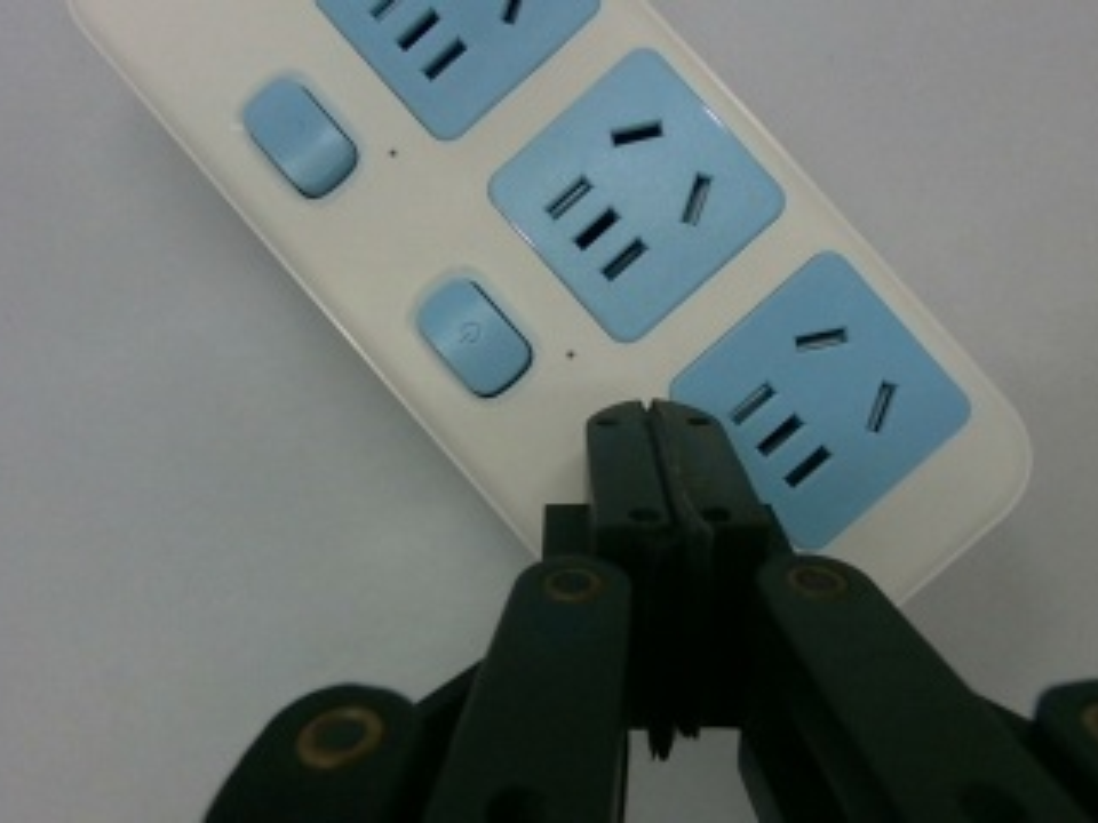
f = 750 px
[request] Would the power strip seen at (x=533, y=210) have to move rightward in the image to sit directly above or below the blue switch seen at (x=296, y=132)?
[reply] No
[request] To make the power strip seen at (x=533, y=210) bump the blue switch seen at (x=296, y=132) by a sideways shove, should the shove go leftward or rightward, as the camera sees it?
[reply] Leftward
